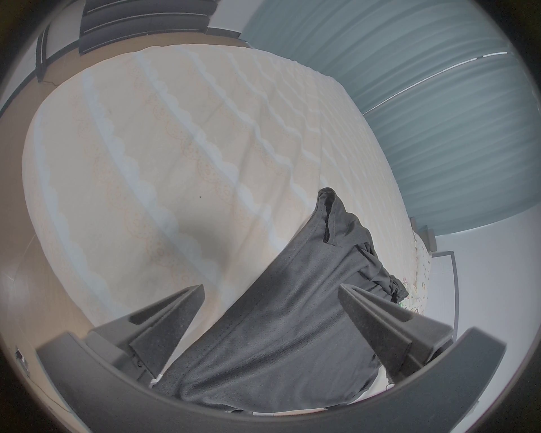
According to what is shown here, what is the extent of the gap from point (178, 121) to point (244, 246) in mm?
148

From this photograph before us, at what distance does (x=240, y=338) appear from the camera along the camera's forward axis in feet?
0.331

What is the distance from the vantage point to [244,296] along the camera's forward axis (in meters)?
0.121

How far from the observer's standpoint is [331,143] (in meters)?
0.308

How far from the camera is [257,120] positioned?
0.186 meters

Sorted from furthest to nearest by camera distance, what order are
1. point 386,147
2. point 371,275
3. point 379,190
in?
point 386,147 → point 379,190 → point 371,275

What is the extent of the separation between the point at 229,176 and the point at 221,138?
0.048 meters

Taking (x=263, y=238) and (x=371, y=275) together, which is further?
(x=371, y=275)

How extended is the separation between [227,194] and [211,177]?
2.3 centimetres

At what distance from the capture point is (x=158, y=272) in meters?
0.090

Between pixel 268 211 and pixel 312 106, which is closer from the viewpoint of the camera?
pixel 268 211

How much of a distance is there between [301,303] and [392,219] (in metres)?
0.644

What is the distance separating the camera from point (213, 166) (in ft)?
0.445

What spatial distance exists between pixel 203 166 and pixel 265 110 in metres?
0.152

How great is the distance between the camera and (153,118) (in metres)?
0.105

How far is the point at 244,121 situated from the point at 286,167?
8.3 centimetres

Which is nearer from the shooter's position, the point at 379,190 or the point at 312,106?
the point at 312,106

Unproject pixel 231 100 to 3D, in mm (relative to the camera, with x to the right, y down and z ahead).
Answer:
(-53, -162, 168)

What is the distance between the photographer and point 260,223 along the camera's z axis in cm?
15.1

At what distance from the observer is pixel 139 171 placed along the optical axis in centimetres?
9.5

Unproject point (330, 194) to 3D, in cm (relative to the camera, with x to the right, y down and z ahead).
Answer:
(9.7, -3.5, 22.3)

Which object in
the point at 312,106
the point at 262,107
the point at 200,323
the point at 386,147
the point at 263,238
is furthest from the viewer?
the point at 386,147

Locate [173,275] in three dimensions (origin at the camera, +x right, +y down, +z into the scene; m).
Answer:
(-0.075, 0.046, 0.096)
